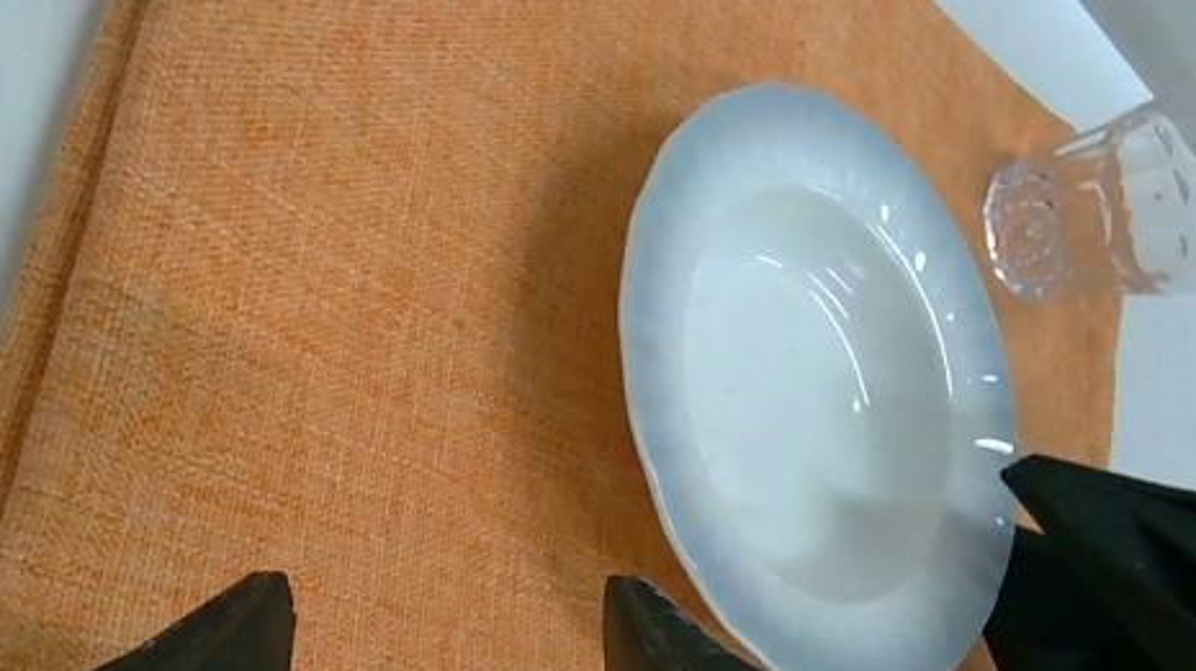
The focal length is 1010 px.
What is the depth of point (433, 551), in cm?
23.8
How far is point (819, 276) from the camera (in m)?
0.33
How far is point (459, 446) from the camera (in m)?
0.25
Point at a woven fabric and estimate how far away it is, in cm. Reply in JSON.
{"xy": [307, 345], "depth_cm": 22.2}
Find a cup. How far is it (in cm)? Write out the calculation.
Pixel: (1166, 201)
Edges: (1134, 111), (1146, 290)
Size in the image = √((1146 − 1134)² + (290 − 111)²) = 179 px
Actual size ≈ 7.1 cm
Depth = focal length × actual size / size in the image = 1010 × 7.1 / 179 = 40.1 cm
